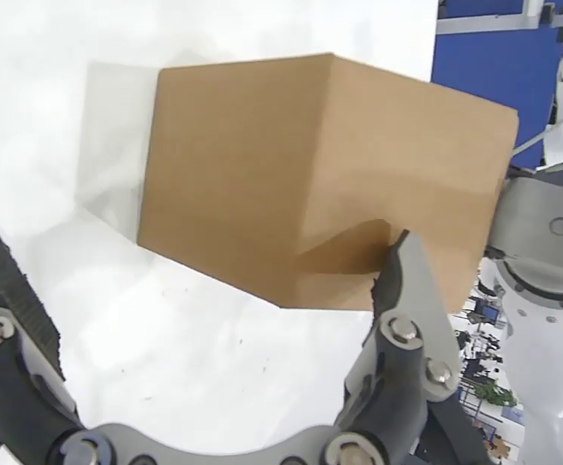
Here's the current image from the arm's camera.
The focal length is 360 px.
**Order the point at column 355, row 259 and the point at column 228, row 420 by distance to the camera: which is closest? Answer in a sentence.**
It looks like the point at column 355, row 259 is nearer.

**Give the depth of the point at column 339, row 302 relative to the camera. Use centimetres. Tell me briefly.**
Maybe 13.2 centimeters.

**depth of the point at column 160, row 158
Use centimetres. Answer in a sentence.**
The point at column 160, row 158 sits about 15.1 centimeters away.

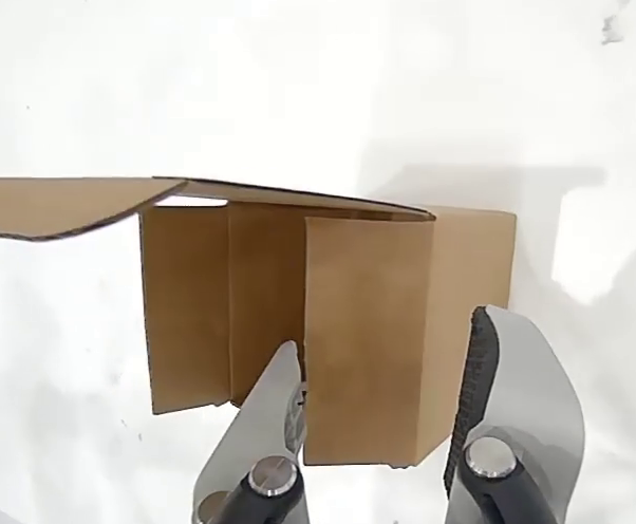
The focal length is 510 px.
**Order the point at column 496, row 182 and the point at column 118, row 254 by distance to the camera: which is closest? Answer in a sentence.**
It looks like the point at column 496, row 182 is nearer.

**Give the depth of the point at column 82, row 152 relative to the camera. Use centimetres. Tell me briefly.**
Maybe 39.0 centimeters.

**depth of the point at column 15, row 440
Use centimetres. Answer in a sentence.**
The point at column 15, row 440 sits about 51.2 centimeters away.

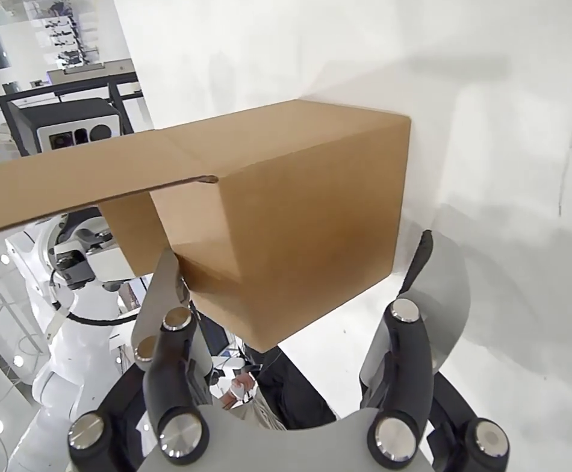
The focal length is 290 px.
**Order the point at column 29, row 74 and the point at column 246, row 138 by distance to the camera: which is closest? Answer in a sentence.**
It looks like the point at column 246, row 138 is nearer.

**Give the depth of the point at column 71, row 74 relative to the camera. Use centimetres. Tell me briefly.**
Maybe 285.6 centimeters.

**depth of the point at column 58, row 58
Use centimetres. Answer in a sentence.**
The point at column 58, row 58 sits about 354.5 centimeters away.

